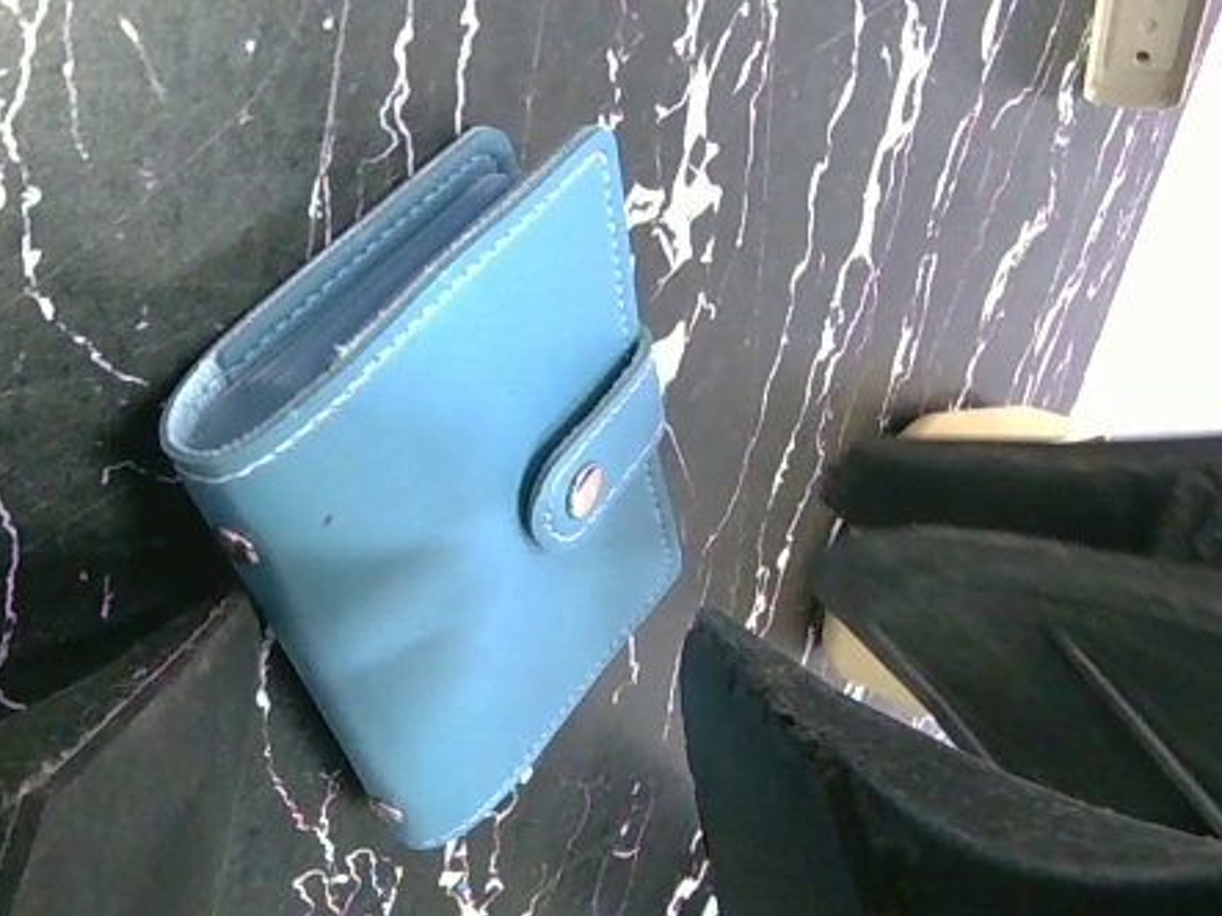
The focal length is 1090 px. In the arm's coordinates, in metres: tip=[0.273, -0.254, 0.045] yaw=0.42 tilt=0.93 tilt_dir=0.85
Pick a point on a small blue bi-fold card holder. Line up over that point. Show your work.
Small blue bi-fold card holder: pixel (415, 445)
Going straight down, the gripper lands at: (411, 603)
Error right in the image: about 0.000 m
Error up in the image: about 0.025 m
Image right, in the arm's axes = (cos(yaw), sin(yaw)) = (cos(0.42), sin(0.42)) = (0.913, 0.408)
Image up, in the arm's axes = (-sin(yaw), cos(yaw)) = (-0.408, 0.913)
Move = error right * image right + error up * image up = 0.000 * (0.913, 0.408) + 0.025 * (-0.408, 0.913) = (-0.010, 0.023) m
Goal = tip + move = (0.273, -0.254) + (-0.010, 0.023) = (0.263, -0.231) m
Distance to move = sqrt((-0.010)^2 + 0.023^2) = 0.025 m
Lined up before the move (within 0.02 m)? 0.025 >= 0.02, so no
